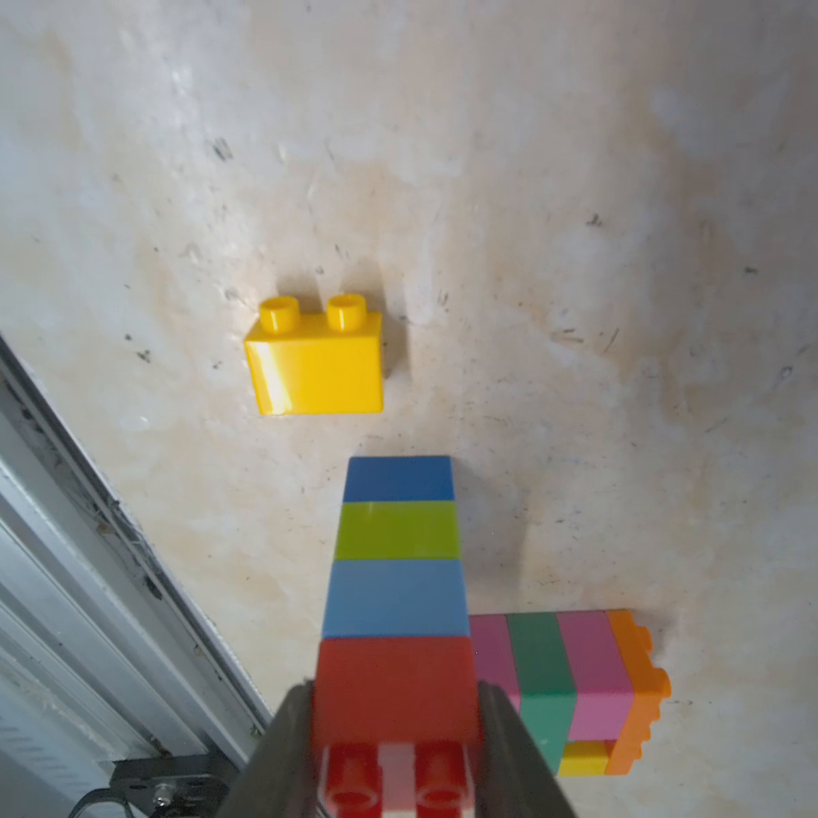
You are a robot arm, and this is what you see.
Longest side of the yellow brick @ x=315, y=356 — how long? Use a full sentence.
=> The length of the yellow brick @ x=315, y=356 is about 0.032 m.
